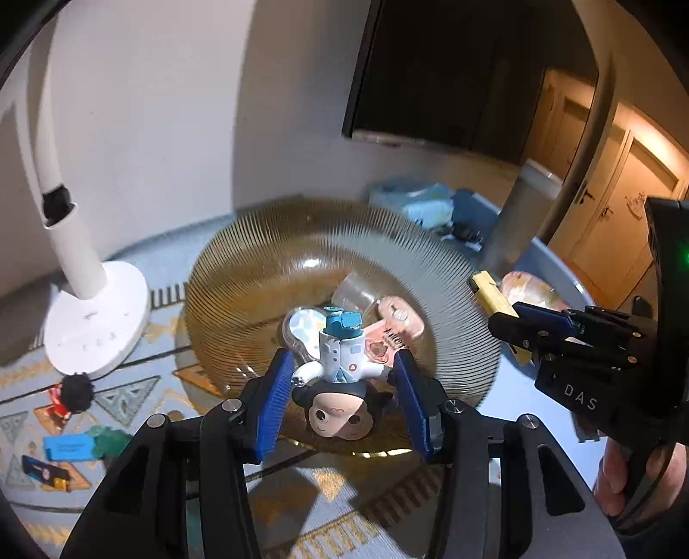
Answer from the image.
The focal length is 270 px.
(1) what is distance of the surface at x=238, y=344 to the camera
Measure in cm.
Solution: 21.1 cm
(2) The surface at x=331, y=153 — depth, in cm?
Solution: 34.2 cm
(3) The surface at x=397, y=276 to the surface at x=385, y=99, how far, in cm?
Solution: 21.2 cm
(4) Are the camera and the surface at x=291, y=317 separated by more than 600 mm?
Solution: no
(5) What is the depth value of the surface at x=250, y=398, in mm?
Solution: 84 mm
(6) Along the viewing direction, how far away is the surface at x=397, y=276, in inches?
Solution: 13.0 in
